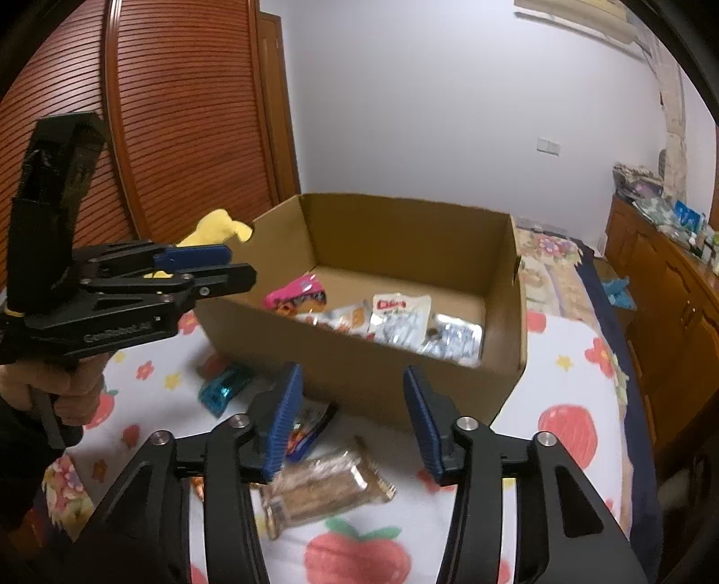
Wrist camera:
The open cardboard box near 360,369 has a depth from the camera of 17.7 cm.
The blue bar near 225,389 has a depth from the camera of 25.7 cm.
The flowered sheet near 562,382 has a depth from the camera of 22.7 cm.
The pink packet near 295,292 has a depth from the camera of 33.9 cm.
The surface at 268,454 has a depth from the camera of 6.7 cm.
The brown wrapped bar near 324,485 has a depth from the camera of 17.1 cm.
